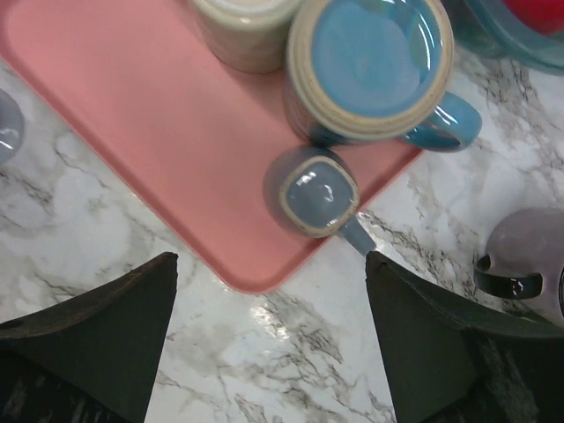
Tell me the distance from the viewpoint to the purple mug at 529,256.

Somewhere near 10 inches.

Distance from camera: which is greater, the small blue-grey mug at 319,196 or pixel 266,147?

I think pixel 266,147.

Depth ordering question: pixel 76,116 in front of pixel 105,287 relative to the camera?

No

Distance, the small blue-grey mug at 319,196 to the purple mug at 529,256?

About 7 inches.

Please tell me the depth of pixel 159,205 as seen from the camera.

11 inches, roughly.

